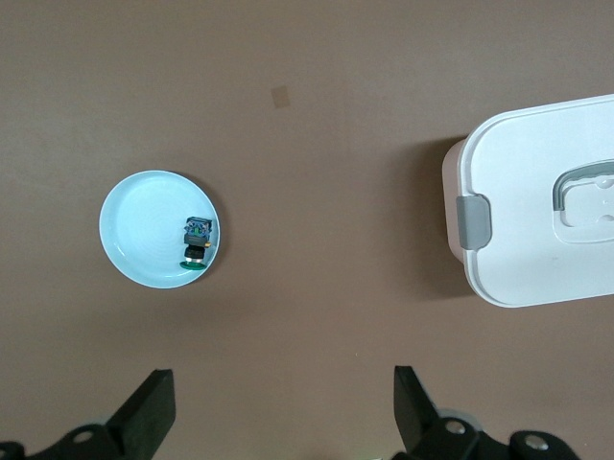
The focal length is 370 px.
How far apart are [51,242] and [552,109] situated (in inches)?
28.59

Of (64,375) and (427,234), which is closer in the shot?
(427,234)

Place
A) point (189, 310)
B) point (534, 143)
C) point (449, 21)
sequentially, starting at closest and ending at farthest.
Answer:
point (534, 143) → point (449, 21) → point (189, 310)

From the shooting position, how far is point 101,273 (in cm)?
60.3

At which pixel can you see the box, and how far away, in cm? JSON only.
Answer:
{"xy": [537, 212], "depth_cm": 43.1}

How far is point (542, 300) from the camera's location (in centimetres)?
45.2

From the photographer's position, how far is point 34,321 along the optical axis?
61.8 cm

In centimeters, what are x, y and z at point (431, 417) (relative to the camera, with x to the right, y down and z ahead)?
(3.7, 5.7, 11.4)

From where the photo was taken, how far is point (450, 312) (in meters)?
0.619

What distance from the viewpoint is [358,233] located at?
59.4cm

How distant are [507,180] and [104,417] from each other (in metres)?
0.741

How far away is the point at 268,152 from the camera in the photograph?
0.570 meters

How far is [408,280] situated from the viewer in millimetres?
609

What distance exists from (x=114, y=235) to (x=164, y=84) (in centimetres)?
24.6

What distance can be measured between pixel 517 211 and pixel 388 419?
1.422 ft

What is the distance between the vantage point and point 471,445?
0.316ft

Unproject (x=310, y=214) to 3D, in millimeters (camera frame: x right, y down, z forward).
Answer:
(1, -31, 588)

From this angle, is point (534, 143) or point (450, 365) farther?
point (450, 365)
